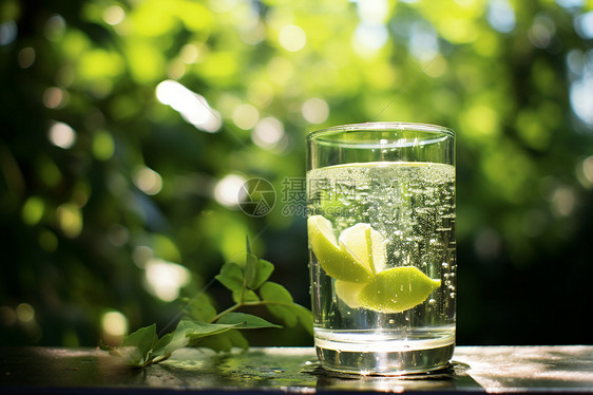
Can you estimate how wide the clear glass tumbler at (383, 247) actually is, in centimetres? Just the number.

7.2

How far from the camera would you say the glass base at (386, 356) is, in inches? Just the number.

15.9

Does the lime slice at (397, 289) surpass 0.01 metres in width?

Yes.

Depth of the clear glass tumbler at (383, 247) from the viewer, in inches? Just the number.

16.3

